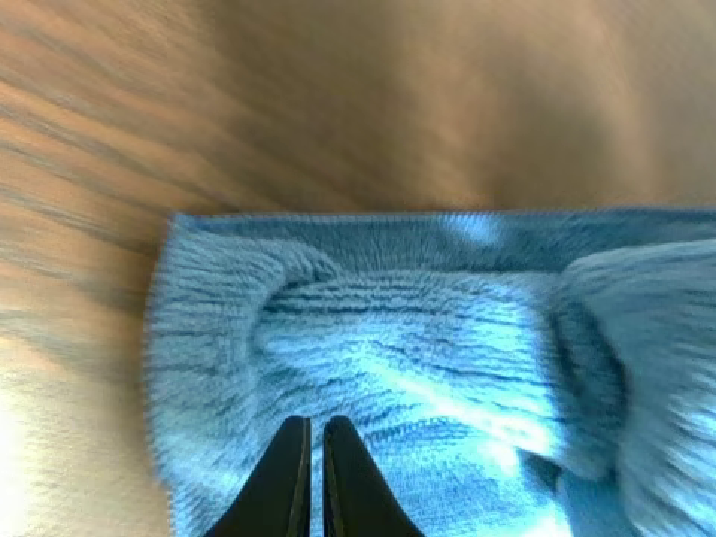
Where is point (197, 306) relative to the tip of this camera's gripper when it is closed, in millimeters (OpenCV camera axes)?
(-35, -23, 38)

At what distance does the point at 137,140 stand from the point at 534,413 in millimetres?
141

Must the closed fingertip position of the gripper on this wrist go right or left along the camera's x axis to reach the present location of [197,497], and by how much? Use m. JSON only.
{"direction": "left", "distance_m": 0.036}

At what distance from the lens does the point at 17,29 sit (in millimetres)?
116

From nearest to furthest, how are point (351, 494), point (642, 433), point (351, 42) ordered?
point (351, 494), point (642, 433), point (351, 42)

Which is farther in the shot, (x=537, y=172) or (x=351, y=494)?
(x=537, y=172)

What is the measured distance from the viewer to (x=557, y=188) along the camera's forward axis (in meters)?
0.207

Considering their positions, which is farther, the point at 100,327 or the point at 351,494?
the point at 100,327

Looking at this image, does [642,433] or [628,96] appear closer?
[642,433]

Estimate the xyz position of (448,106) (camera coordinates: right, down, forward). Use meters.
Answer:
(0.032, -0.059, 0.180)

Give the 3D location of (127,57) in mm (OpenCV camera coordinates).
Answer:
(-64, -59, 129)

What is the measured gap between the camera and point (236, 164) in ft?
0.473

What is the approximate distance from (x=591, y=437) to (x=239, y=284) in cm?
11.3

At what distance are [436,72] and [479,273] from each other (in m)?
0.074

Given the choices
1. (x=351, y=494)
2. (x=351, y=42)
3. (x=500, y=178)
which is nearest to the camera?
(x=351, y=494)

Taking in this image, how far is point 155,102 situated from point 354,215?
70 millimetres

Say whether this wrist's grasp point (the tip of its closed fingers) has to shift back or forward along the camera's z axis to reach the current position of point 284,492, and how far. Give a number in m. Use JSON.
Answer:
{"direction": "back", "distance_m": 0.031}

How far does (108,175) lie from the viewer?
128 millimetres

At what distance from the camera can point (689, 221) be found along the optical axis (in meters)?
0.222

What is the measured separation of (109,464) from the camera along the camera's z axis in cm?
12.9

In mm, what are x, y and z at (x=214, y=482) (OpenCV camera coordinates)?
(-40, 60, 132)

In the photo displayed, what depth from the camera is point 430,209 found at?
0.583ft

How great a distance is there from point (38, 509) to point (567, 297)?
6.38 inches

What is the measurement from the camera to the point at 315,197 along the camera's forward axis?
157mm

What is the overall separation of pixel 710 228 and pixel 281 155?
0.189 metres

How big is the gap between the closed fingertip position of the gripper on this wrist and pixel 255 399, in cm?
4.8

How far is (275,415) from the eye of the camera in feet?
0.466
